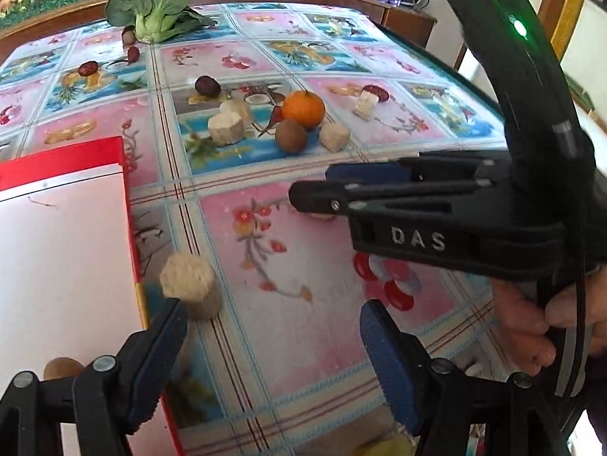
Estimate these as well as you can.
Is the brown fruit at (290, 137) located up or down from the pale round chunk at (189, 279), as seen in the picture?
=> up
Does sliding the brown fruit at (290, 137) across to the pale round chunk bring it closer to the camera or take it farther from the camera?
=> closer
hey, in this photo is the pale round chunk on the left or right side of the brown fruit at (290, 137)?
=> left
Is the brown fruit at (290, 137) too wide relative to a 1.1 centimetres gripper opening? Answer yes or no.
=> Yes
